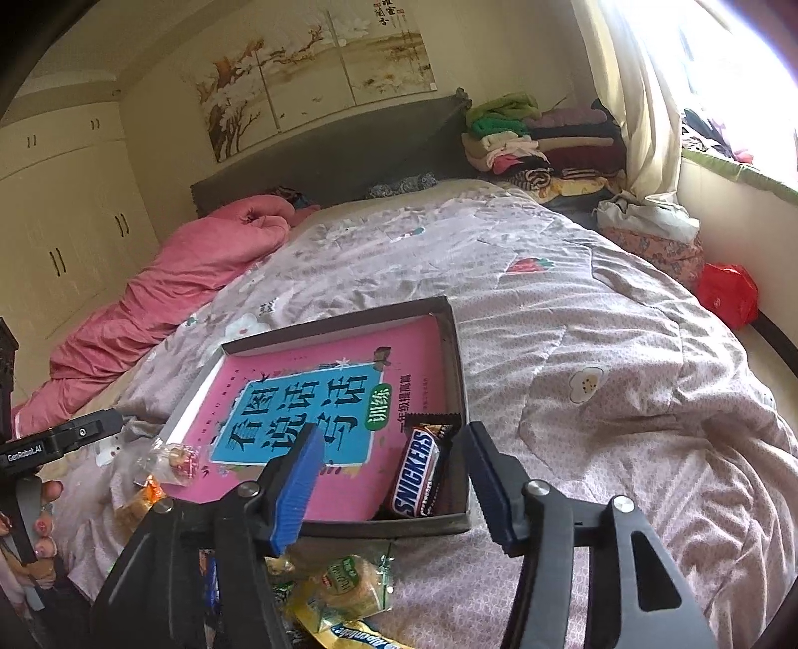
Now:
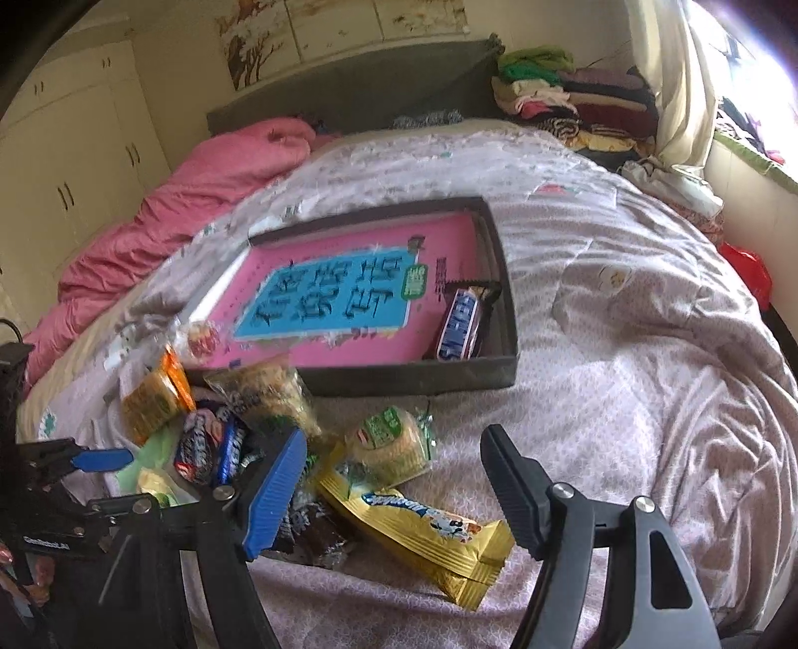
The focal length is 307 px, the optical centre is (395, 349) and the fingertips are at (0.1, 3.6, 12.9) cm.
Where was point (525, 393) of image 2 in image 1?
[481, 537]
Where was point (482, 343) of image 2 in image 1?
[439, 486]
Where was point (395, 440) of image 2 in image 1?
[355, 588]
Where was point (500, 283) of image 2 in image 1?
[459, 415]
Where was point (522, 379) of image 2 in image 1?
[478, 523]
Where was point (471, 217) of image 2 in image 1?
[437, 321]
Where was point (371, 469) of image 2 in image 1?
[336, 609]
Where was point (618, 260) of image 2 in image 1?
[590, 361]
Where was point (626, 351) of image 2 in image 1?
[599, 458]
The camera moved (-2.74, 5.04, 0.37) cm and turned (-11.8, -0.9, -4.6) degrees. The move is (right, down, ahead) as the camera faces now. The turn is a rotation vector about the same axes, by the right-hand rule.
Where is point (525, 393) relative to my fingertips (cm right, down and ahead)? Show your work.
Match in image 1: (481, 537)
Lens distortion: too large to triangulate
Depth by eye ≈ 15.2 cm
Right of the camera ≈ 6.9 cm
Down from the camera ≈ 2.4 cm
Offset = (right, down, depth) - fingertips = (6.9, 2.4, 15.2) - (0.1, 3.6, 12.9) = (6.8, -1.2, 2.3) cm
Between the fingers? no
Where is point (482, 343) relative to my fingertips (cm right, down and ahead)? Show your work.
Match in image 1: (439, 486)
Lens distortion: too large to triangulate
Depth by eye ≈ 17.4 cm
Right of the camera ≈ 5.1 cm
Down from the camera ≈ -0.4 cm
Offset = (right, down, depth) - fingertips = (5.1, -0.4, 17.4) - (0.1, 3.6, 12.9) = (5.0, -4.0, 4.5) cm
Between the fingers? no
